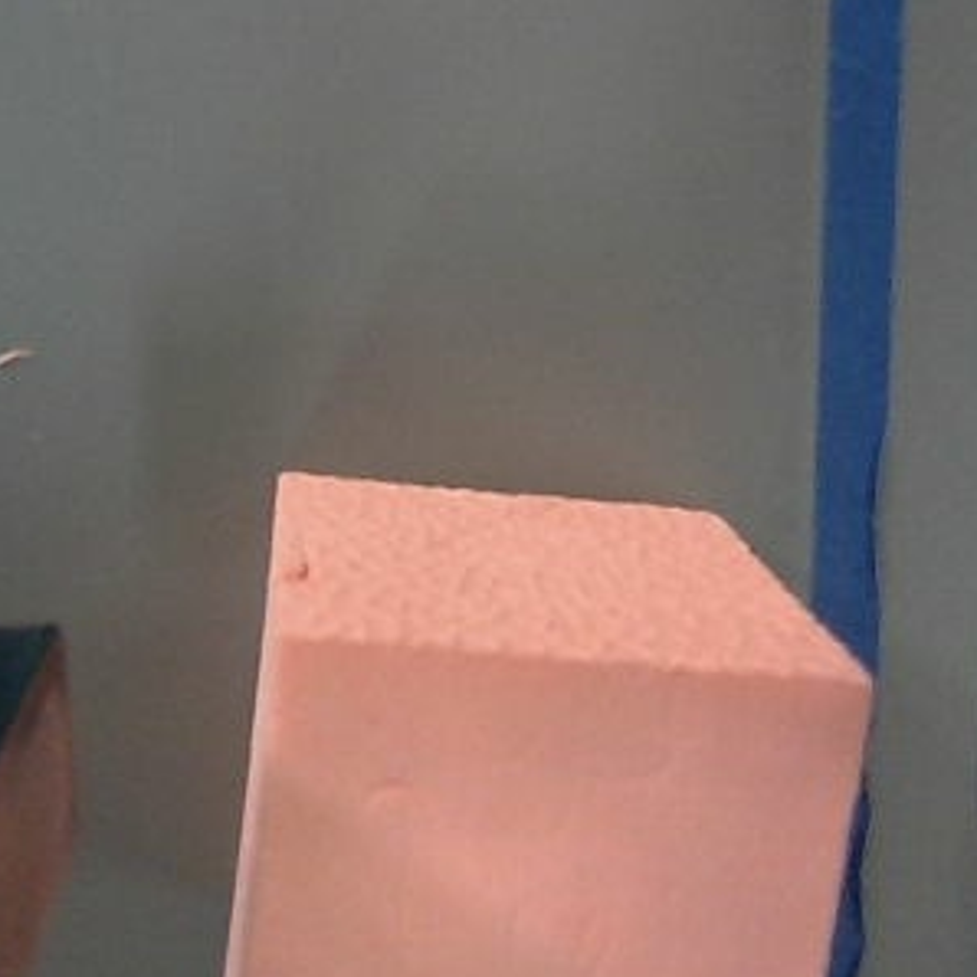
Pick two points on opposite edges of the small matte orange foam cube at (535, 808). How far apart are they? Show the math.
True size: about 5.8 cm
Opposite edges: (249, 779), (843, 841)
Apparent size = sqrt((843 - 249)^2 + (841 - 779)^2) = 597 px
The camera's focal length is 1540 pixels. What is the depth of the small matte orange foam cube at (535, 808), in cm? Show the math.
Depth = focal length * true size / apparent size = 1540 * 5.8 / 597 = 15.0 cm
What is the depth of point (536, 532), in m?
0.188
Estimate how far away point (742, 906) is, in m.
0.150
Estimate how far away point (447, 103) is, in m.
0.198
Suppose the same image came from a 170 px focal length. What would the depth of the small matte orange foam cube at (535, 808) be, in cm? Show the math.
Depth = focal length * true size / apparent size = 170 * 5.8 / 597 = 1.7 cm
